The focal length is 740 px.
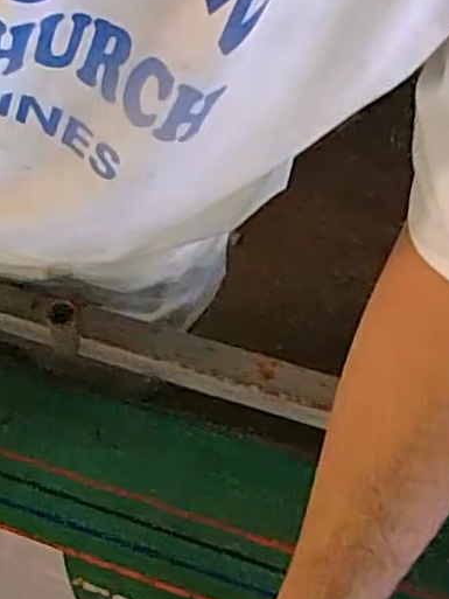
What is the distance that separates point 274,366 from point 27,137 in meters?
0.26

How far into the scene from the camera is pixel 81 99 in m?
0.31

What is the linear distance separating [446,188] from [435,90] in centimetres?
4.1

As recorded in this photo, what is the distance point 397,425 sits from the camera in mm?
380

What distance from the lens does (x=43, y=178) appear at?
1.155ft

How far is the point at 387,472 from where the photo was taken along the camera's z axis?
0.38 metres

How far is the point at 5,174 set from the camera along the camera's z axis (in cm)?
35.7

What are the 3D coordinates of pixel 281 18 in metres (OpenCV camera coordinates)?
(0.018, -0.094, 0.258)

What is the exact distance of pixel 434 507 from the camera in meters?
0.39

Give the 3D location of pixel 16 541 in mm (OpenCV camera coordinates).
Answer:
(-135, 157, 466)

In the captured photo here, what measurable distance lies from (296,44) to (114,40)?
0.07m

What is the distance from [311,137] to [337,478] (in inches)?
7.11

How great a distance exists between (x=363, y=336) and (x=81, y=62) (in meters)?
0.21

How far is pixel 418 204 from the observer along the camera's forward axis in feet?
1.20

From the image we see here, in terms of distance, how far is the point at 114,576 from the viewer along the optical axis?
1.515 feet

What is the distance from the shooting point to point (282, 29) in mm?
263

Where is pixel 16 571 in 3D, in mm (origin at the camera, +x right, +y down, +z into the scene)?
(-134, 175, 459)
